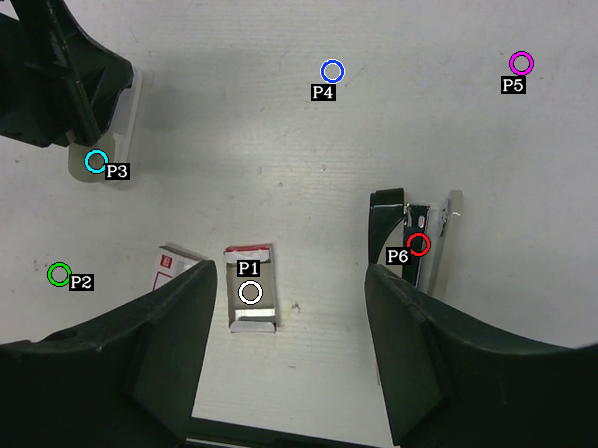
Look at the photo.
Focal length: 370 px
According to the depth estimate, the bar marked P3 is two hundred ninety-two millimetres from the camera.
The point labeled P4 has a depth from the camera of two hundred ninety-five millimetres.
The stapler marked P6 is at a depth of two hundred sixty-two millimetres.
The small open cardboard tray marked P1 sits three hundred five millimetres from the camera.
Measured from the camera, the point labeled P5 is two hundred seventy-four millimetres away.
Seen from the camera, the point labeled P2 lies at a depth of three hundred thirty-four millimetres.
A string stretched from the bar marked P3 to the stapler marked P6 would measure two hundred fifty-six millimetres.
